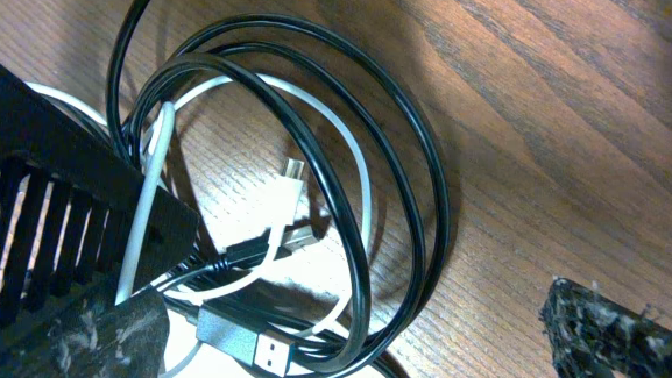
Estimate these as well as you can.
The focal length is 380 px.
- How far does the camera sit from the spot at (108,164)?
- 72 millimetres
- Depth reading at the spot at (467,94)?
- 131 millimetres
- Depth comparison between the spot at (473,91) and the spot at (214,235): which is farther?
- the spot at (214,235)
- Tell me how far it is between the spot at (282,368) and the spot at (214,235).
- 62 millimetres
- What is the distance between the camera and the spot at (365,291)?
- 106 millimetres
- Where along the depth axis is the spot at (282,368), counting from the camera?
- 130 millimetres
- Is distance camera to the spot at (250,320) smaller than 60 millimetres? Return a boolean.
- false
